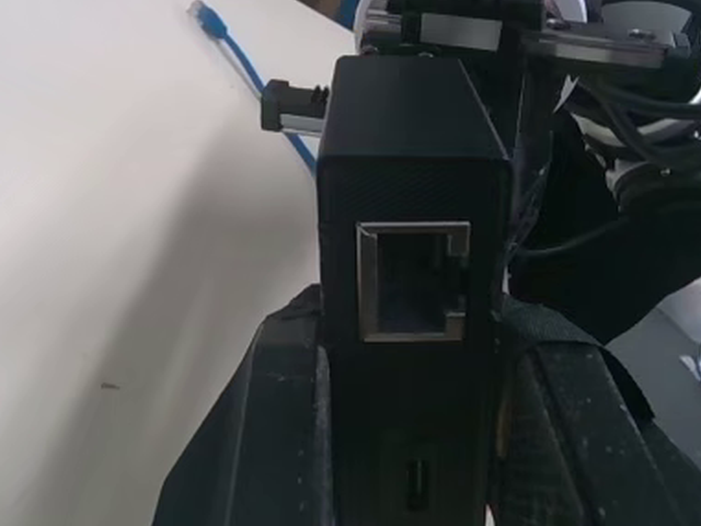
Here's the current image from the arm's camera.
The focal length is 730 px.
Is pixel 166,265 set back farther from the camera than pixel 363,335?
Yes.

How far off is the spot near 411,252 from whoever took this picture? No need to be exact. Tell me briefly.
About 8 cm.

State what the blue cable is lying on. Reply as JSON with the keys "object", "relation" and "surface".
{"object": "blue cable", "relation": "on", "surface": "white surface"}

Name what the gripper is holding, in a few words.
a black box-shaped device with a port

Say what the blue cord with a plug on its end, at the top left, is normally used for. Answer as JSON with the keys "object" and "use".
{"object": "Ethernet cable", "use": "connecting devices to a wired network"}

